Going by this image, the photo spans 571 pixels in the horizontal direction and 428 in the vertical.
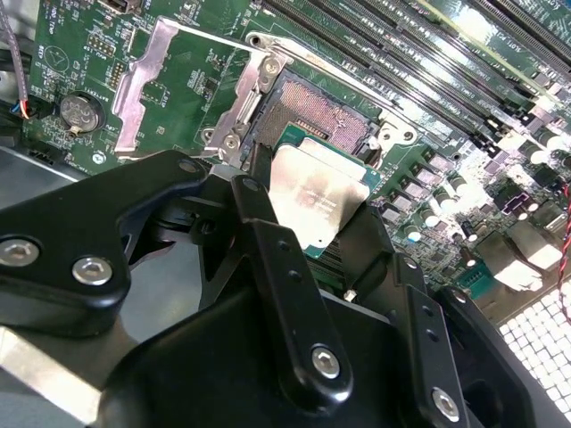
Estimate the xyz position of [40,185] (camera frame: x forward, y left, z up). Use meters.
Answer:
(0.197, 0.138, 0.015)

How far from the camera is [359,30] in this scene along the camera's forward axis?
0.533ft

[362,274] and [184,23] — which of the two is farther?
[184,23]

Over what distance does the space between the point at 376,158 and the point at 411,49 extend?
58 millimetres

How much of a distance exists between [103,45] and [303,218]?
0.13 m

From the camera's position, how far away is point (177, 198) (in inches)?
3.84

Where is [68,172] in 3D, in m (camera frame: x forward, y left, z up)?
(0.213, 0.131, 0.024)

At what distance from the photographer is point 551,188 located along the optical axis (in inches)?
7.44

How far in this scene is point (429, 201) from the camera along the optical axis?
215 millimetres

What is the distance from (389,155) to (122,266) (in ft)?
0.55

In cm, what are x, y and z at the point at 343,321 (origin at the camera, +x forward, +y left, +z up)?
(8.4, -1.4, -2.6)

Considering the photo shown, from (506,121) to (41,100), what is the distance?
0.24m

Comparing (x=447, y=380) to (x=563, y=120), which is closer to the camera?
(x=447, y=380)

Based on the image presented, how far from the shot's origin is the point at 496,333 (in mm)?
102

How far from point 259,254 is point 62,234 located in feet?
0.13

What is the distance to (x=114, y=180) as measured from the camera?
0.279 feet

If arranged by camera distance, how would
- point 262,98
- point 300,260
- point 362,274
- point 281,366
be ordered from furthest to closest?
1. point 262,98
2. point 362,274
3. point 300,260
4. point 281,366

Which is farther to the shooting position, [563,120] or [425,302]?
[563,120]

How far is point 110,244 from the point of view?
2.68 inches

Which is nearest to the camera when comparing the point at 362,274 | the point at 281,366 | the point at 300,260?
the point at 281,366

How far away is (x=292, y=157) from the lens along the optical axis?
140mm

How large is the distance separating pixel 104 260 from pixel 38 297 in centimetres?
1.2

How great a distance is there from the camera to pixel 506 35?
162mm
